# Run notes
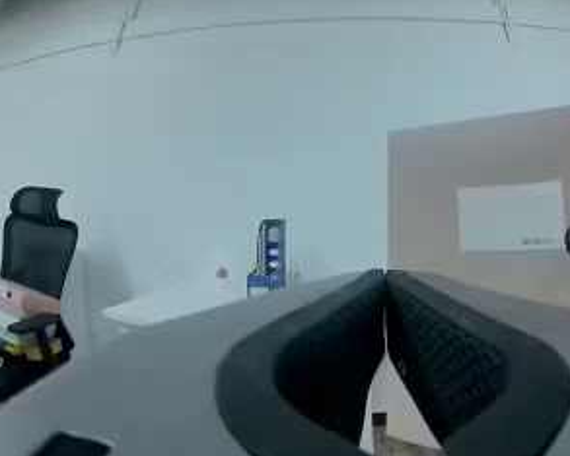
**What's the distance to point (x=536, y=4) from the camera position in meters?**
0.98

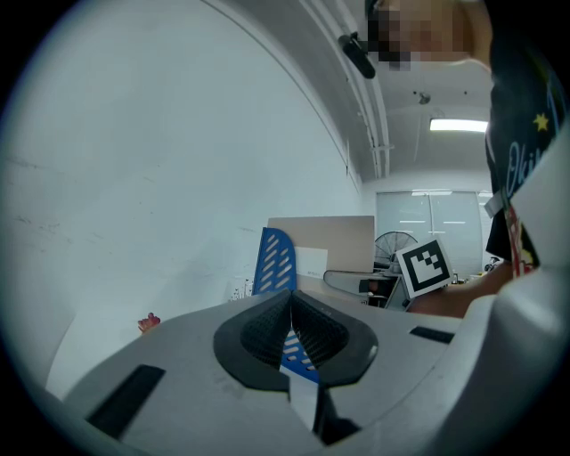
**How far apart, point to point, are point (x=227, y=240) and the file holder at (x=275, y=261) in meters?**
0.23

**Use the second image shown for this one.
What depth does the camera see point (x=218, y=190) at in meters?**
0.41

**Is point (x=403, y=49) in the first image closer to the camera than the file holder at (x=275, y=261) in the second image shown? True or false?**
False.

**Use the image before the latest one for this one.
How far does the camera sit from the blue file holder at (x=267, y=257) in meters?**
1.32

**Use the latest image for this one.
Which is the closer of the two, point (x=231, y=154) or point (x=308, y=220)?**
point (x=308, y=220)

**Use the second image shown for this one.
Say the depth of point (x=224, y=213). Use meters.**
0.43

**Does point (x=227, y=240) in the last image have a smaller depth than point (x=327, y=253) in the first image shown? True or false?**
True.

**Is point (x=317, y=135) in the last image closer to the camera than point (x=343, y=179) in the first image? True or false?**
True.

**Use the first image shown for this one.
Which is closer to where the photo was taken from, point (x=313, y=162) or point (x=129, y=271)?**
point (x=313, y=162)

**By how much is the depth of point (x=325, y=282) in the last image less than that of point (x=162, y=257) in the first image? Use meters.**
1.45

